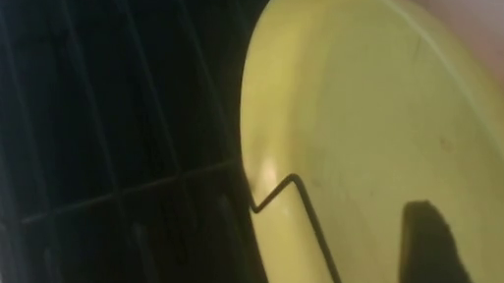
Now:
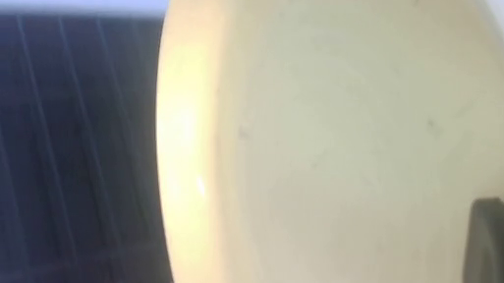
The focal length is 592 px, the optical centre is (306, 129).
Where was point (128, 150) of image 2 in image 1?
[236, 32]
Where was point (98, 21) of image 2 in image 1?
out of view
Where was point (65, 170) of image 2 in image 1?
[158, 62]
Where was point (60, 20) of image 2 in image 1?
out of view
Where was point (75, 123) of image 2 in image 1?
[165, 2]
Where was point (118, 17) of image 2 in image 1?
out of view
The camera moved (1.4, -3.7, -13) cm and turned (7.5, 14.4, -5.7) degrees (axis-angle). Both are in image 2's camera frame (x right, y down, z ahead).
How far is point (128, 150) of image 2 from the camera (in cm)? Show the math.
In image 1: (236, 32)
Lens distortion: small
Corrected for the turn = (236, 32) rotated by (-7.5, -14.4, 5.7) degrees = (86, 93)
Shift in y = 93 - 150 = -57 px
Pixels from centre = 93 - 129 = -36 px
Depth = (focal length * move down - pixels from centre * move ahead) / shift = (592 * (-3.7) - (-36) * (-13)) / (-57) = (-2190.4 - 468) / (-57) = -2658.4 / (-57) = 46.6 cm
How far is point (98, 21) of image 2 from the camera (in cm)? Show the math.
In image 1: out of view, so can't triangulate
Estimated depth ≈ 50.7 cm
